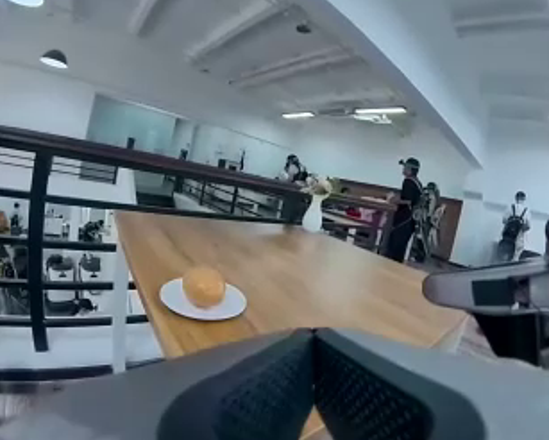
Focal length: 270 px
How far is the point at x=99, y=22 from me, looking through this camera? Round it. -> Roughly 4.54 metres
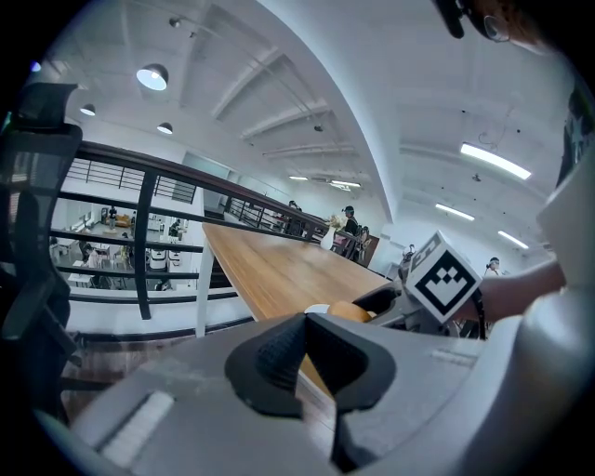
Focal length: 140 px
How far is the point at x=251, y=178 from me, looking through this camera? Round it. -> Roughly 6.07 metres
